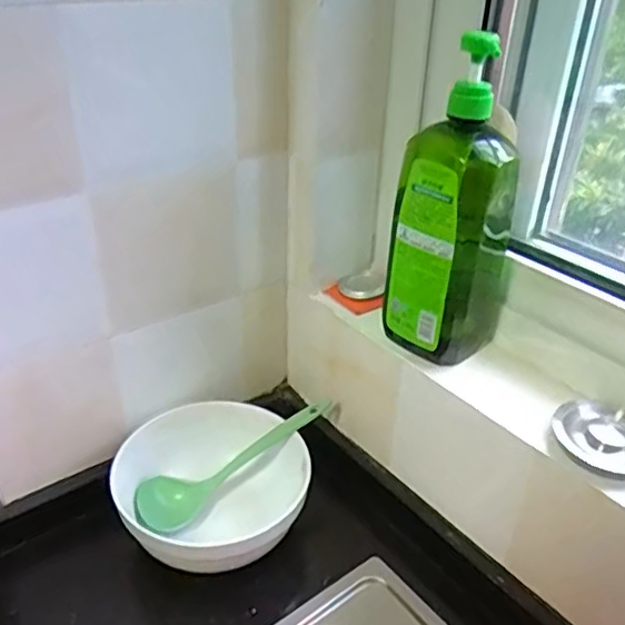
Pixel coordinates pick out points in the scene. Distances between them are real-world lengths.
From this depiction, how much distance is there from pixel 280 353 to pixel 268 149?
261 mm

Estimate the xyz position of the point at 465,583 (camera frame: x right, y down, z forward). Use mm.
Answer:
(151, 267, 638)

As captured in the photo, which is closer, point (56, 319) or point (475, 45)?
point (475, 45)

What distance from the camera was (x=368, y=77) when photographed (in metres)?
0.625

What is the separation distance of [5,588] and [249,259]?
400mm

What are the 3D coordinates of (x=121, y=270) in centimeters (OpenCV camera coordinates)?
(-18.7, -4.1, 63.4)

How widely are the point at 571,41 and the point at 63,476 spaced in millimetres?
635

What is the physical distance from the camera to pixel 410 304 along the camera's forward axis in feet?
1.956

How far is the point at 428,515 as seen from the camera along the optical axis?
666 mm

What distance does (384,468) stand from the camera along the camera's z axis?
705 millimetres

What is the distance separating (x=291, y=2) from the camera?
1.877 ft

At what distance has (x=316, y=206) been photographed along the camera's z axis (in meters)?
0.664

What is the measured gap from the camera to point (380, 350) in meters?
0.657

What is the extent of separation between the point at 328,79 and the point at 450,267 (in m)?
0.217

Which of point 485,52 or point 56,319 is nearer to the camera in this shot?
point 485,52

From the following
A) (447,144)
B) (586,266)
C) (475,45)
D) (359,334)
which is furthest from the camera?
(359,334)

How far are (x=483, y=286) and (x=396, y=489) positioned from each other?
25.0cm

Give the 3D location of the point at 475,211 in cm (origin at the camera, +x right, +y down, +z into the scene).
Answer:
(13.3, -8.2, 52.8)

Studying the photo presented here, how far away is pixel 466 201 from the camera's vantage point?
52.3 centimetres

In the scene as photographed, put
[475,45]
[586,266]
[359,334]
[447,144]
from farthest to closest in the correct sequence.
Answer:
1. [359,334]
2. [586,266]
3. [447,144]
4. [475,45]

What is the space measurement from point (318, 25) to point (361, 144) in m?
0.121

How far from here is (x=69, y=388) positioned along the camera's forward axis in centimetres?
64.9

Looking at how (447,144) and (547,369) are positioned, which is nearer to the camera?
(447,144)
